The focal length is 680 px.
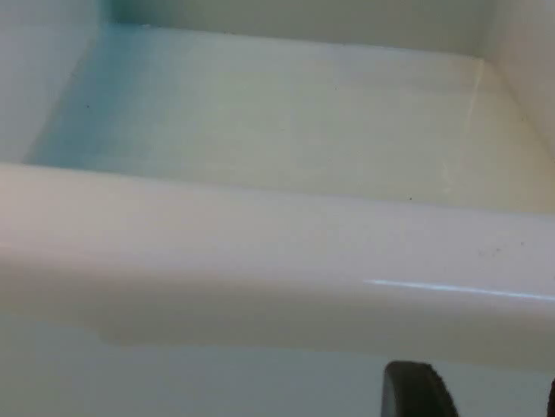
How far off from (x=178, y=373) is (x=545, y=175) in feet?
1.106

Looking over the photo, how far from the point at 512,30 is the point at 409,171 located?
17.4 cm

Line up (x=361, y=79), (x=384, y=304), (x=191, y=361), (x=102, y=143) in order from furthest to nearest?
(x=361, y=79), (x=102, y=143), (x=191, y=361), (x=384, y=304)

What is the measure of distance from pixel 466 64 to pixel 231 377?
457mm

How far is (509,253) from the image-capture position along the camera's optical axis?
122mm

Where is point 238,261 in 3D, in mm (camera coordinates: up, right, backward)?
(-9, -7, -115)

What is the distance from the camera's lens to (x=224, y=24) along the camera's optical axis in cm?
54.9

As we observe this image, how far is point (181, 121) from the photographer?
17.23 inches

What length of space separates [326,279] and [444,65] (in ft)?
1.546

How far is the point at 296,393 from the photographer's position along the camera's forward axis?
16.1 cm

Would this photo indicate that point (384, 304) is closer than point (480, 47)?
Yes

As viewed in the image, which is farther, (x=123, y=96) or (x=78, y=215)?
(x=123, y=96)

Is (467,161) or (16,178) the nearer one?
(16,178)

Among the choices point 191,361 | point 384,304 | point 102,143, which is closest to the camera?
point 384,304

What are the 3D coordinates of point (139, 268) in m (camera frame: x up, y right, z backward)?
(-0.010, -0.023, -0.115)

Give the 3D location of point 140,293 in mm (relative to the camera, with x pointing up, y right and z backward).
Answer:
(-15, -24, -116)

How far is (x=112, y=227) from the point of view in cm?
12.0

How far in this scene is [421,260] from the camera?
11.9cm

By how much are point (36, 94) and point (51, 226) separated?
0.985 feet

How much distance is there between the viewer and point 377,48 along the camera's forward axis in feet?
1.849

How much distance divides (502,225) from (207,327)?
5.7 cm

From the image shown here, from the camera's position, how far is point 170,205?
0.411ft

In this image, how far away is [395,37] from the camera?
556 mm
